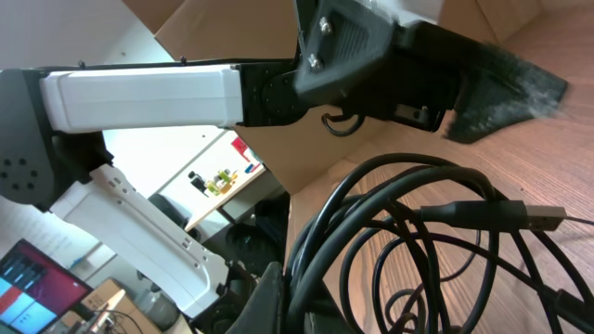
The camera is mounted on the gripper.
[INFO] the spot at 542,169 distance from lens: 0.38 metres
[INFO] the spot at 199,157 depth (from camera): 2.49 metres
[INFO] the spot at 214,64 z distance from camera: 0.27 metres
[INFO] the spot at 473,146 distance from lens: 0.50 metres
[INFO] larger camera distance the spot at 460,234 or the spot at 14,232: The spot at 14,232
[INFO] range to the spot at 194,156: 2.50 metres
